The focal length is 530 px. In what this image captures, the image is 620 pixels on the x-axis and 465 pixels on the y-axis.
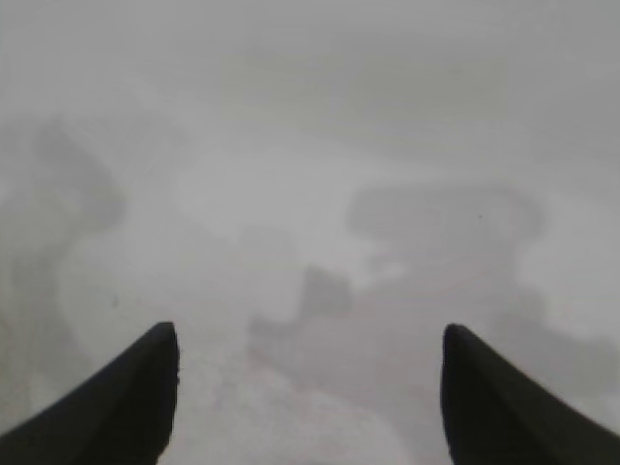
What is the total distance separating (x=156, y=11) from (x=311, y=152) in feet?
0.418

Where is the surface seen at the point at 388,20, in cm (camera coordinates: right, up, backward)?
(4.0, 10.7, -26.6)

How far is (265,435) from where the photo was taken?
0.851 feet

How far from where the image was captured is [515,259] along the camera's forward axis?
238 millimetres

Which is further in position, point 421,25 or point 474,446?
point 421,25

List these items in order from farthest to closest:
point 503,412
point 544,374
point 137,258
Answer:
point 137,258 → point 544,374 → point 503,412

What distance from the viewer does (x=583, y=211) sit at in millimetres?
233

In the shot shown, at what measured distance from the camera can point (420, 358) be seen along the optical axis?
0.244 meters

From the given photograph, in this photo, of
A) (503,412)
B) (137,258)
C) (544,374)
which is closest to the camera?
(503,412)

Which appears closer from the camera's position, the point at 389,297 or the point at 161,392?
the point at 161,392

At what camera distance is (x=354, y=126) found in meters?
0.264

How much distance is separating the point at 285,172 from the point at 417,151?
67 mm

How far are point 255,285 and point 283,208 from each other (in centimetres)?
4.1

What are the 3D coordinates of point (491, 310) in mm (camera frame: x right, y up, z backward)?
(82, -35, -239)

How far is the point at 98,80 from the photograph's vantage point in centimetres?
30.6

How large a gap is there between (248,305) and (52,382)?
120mm

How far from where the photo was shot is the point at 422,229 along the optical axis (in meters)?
0.250

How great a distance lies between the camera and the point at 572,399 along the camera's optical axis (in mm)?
227

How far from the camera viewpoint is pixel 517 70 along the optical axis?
0.246 m

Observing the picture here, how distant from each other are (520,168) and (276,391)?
0.156 meters

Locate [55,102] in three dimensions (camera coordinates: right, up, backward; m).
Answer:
(-0.149, 0.076, -0.311)

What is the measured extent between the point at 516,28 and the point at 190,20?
0.172 m

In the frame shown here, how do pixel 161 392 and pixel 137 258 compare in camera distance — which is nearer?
pixel 161 392
